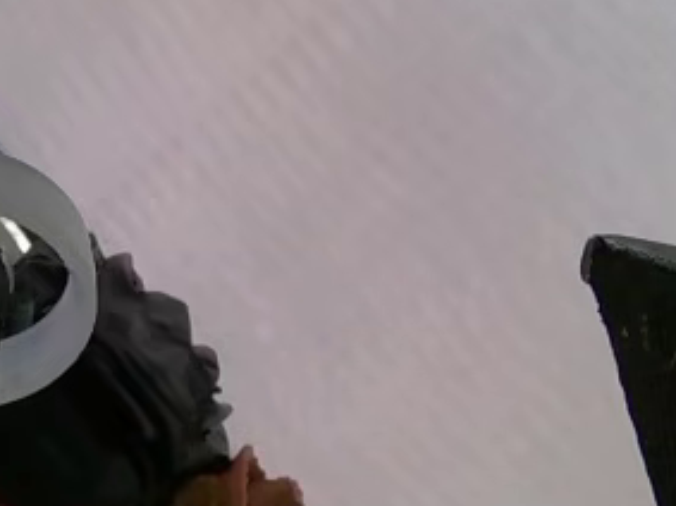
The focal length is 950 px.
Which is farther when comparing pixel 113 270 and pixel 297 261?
pixel 297 261

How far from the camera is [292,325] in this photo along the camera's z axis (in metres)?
0.860

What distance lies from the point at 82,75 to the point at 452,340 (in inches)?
16.65

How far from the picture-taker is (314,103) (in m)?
0.837

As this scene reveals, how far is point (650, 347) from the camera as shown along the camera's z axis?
0.098 meters

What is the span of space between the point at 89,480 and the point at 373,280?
396 mm

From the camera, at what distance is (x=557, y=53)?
797mm

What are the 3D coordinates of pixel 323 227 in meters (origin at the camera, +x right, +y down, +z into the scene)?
(-0.014, -0.022, 0.846)

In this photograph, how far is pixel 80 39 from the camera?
878 mm

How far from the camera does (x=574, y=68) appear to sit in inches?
31.34

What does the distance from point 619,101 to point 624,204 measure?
0.082 metres

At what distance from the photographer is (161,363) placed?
1.915 ft

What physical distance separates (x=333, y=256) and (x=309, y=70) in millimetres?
166

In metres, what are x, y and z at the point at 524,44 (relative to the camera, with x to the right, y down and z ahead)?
(0.150, -0.171, 0.800)

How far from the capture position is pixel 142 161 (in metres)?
0.875

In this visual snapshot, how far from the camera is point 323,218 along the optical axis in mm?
846

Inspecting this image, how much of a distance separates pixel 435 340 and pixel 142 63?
0.368 m

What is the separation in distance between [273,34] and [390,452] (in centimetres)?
38.5

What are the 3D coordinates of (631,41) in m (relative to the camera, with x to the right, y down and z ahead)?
(0.230, -0.168, 0.787)
